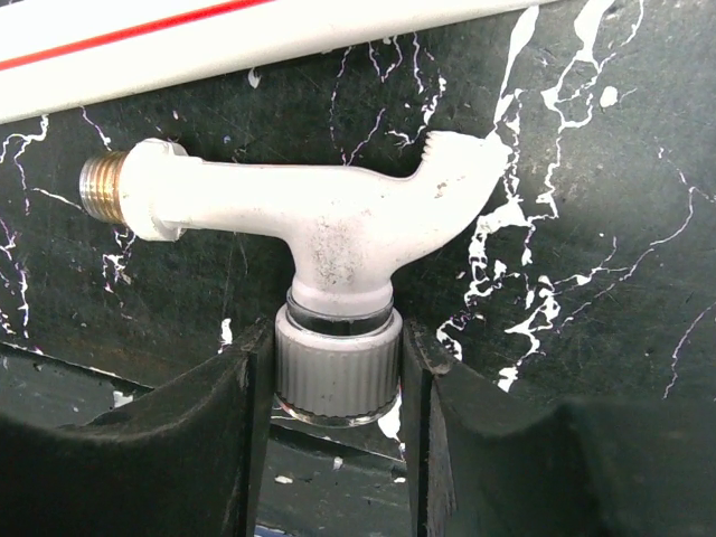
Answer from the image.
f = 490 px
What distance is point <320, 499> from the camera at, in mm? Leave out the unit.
212
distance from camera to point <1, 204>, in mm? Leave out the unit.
162
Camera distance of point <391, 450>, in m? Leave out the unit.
0.188
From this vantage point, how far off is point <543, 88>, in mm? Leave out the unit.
120
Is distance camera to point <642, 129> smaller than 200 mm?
Yes
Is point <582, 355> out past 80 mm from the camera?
Yes
